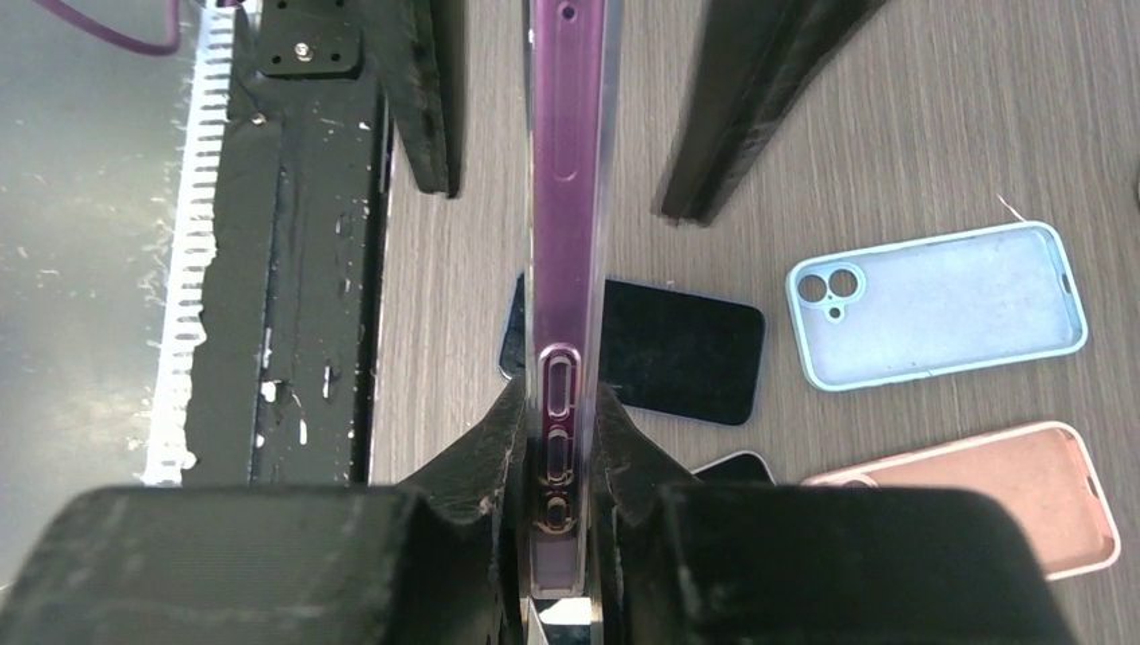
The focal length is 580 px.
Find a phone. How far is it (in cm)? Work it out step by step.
Pixel: (682, 339)
Edges: (668, 413), (689, 294)
Apparent size = √((689 − 668)² + (413 − 294)²) = 121 px
Actual size ≈ 6.9 cm
Distance from the camera = focal length × actual size / apparent size = 580 × 6.9 / 121 = 33.1 cm
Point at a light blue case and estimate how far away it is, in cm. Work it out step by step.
Pixel: (948, 303)
Edges: (794, 330), (1074, 283)
Apparent size = √((1074 − 794)² + (330 − 283)²) = 284 px
Actual size ≈ 15.5 cm
Distance from the camera = focal length × actual size / apparent size = 580 × 15.5 / 284 = 31.7 cm
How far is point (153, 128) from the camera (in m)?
0.38
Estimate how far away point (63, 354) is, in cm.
36.1
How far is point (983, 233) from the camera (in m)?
0.33
